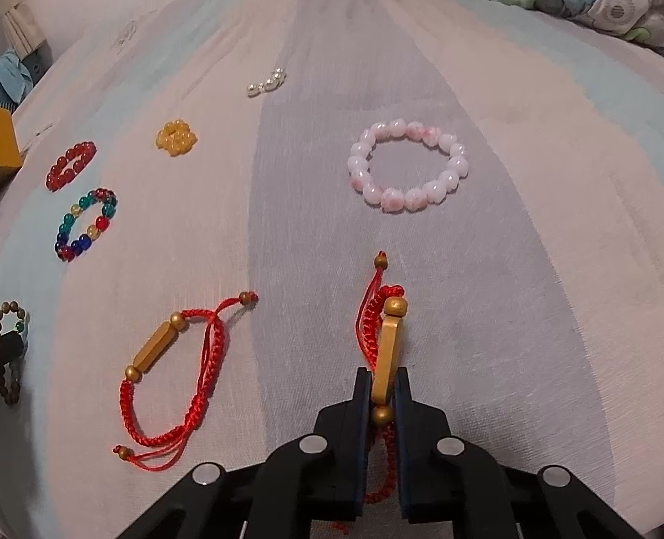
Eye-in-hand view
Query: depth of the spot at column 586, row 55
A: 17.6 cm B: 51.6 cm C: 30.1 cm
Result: C
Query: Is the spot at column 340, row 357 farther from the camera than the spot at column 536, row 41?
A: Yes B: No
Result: B
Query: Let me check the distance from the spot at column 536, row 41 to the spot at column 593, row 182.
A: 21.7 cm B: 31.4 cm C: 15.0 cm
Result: B
